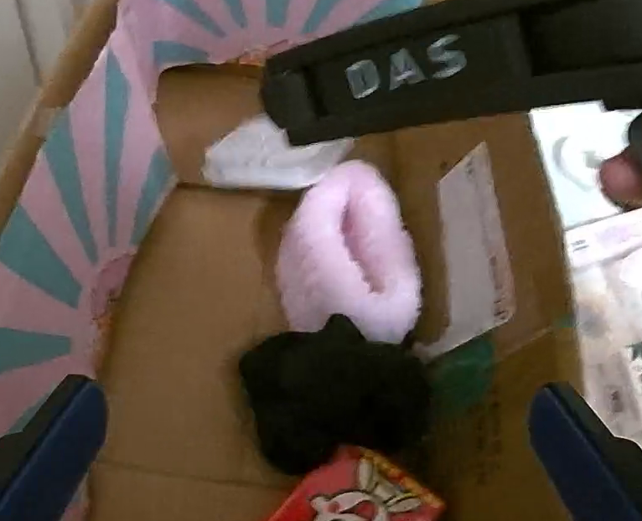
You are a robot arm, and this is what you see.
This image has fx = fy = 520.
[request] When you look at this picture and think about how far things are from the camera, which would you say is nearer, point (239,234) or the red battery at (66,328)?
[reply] There isn't a red battery in this view.
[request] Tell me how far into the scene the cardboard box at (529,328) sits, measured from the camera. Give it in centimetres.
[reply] It's roughly 15.7 centimeters from the lens.
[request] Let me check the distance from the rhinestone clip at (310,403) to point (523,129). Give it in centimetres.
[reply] I can't spot any rhinestone clip.
